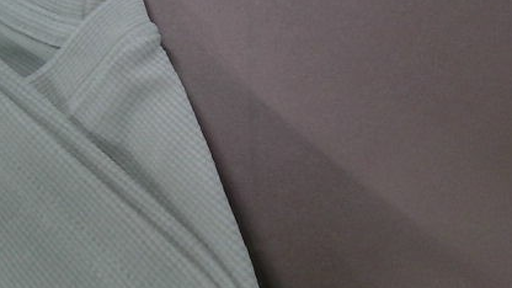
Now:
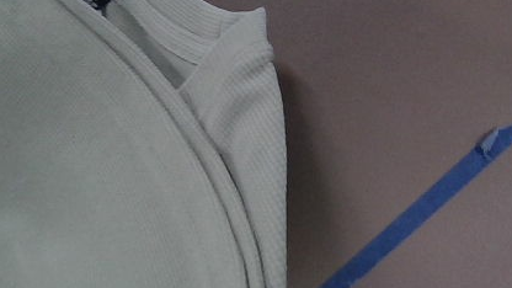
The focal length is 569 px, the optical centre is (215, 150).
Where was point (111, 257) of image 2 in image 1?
out of view
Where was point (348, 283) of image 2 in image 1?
out of view
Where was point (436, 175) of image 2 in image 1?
out of view
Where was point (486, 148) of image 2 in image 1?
out of view
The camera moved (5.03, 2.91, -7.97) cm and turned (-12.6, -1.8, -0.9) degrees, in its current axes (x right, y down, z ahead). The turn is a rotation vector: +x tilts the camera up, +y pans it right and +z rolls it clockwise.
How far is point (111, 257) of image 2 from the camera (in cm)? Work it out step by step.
Match in image 1: out of view, so can't triangulate
Depth by eye ≈ 25.9 cm
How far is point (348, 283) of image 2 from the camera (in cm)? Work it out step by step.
Match in image 1: out of view, so can't triangulate
Depth by eye ≈ 27.5 cm
